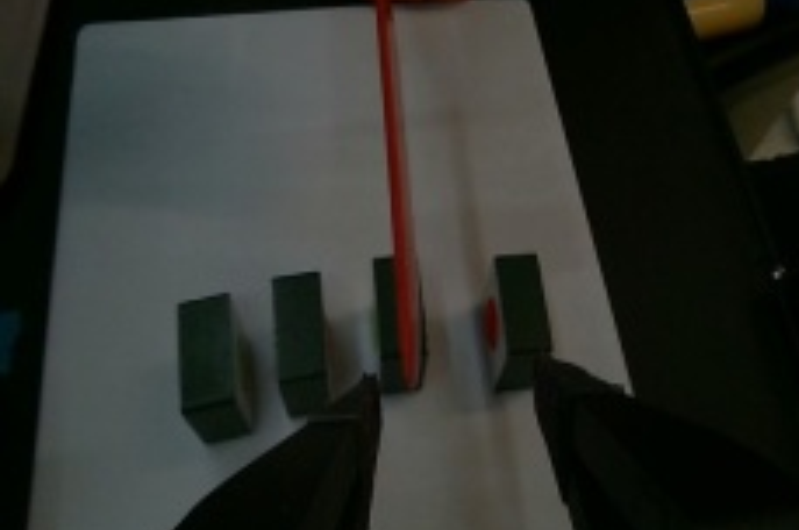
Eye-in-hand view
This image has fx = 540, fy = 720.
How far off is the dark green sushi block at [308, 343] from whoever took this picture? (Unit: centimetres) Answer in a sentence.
The distance between the lens and the dark green sushi block at [308, 343] is 20.5 cm.

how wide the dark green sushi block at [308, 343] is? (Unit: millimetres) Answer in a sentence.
The width across the dark green sushi block at [308, 343] works out to 17 mm.

